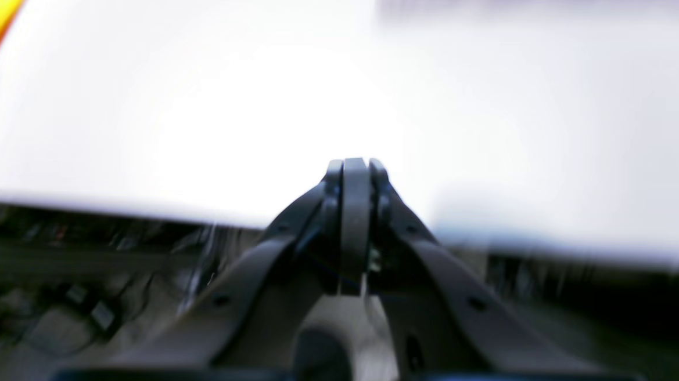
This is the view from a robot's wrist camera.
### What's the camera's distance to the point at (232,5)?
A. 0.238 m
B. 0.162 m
A.

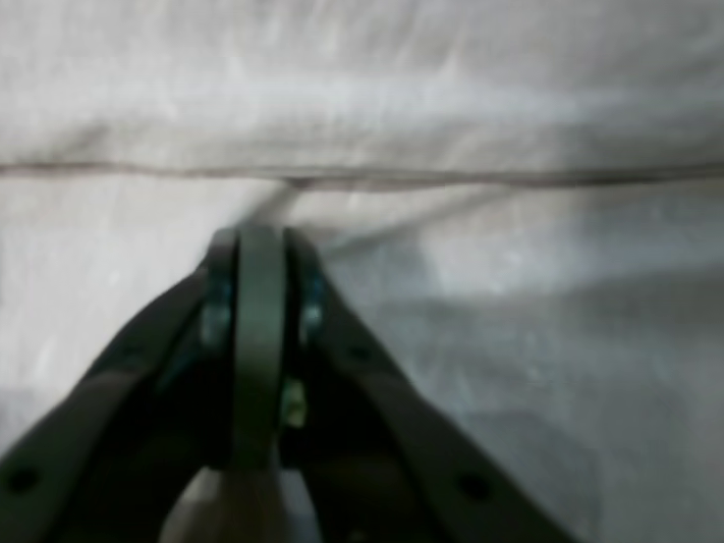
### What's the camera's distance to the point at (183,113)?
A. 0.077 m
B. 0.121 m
B.

